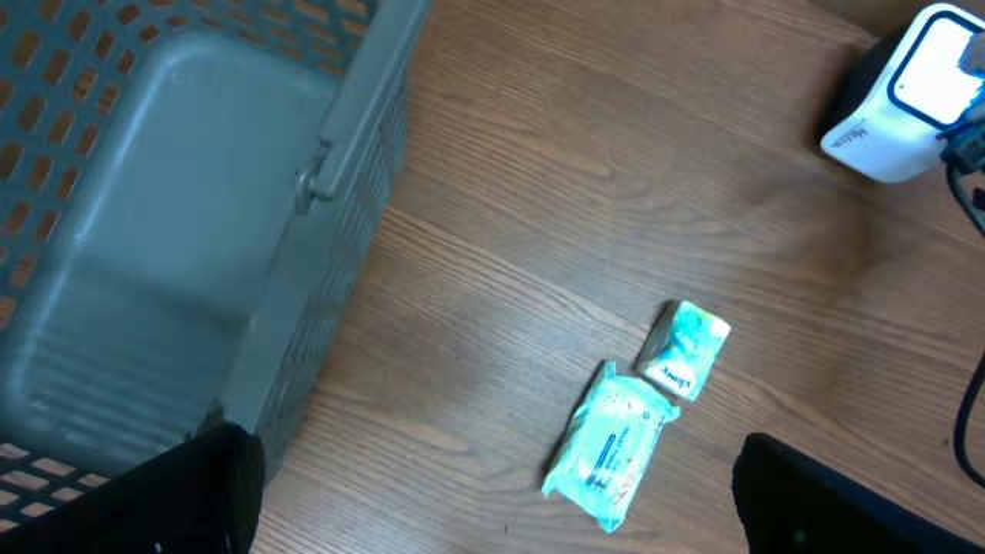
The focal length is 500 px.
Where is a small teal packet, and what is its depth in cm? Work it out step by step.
Location: (624, 413)
Opposite edges: (578, 504), (643, 380)
Size in the image = √((643 - 578)² + (504 - 380)²) = 140 px
Physical size ≈ 11.8 cm
Distance from the camera = focal length · physical size / size in the image = 500 · 11.8 / 140 = 42.1 cm
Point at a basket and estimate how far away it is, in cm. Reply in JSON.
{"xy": [203, 114], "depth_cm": 42.3}
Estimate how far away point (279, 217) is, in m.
0.422
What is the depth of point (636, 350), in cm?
45.5
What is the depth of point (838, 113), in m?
0.469
